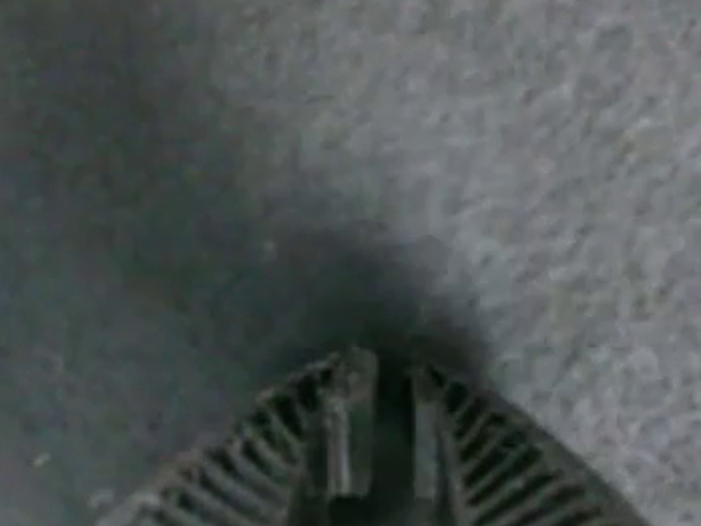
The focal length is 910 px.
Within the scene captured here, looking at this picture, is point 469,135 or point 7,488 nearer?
point 469,135

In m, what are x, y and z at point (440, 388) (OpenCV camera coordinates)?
(0.012, 0.017, 0.121)

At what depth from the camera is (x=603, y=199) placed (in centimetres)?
12.9

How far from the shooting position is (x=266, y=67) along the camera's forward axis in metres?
0.143

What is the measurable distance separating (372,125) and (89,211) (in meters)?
0.055

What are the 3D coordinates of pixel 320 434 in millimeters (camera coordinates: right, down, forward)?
(-4, 22, 118)

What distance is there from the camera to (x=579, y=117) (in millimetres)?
127

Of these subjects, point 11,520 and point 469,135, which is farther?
point 11,520

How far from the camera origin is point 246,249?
0.501 feet

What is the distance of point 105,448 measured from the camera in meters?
0.174

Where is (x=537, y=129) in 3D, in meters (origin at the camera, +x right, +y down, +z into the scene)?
(0.027, -0.019, 0.130)

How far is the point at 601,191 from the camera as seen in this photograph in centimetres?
12.9

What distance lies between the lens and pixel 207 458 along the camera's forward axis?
0.108 m

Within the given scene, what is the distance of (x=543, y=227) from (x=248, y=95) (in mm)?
51

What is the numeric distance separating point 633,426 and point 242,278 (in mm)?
67

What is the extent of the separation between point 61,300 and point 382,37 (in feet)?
0.255

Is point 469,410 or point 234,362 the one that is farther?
point 234,362

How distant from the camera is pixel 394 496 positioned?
13.8 cm

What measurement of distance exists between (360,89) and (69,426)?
0.087 metres

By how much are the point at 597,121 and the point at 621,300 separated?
2.6cm

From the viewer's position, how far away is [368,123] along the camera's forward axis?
0.457 feet
